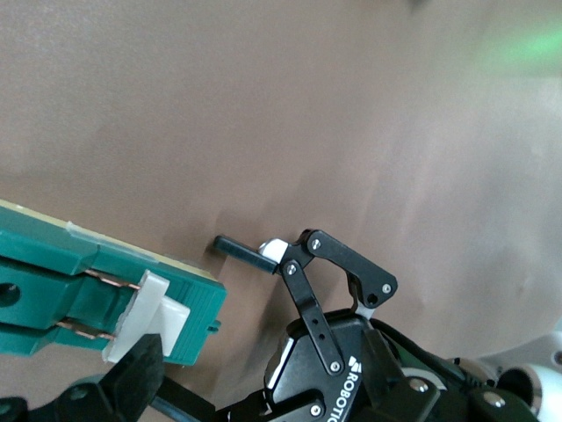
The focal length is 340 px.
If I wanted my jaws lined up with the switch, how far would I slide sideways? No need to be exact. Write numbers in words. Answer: seven centimetres left
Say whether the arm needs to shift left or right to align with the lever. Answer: left
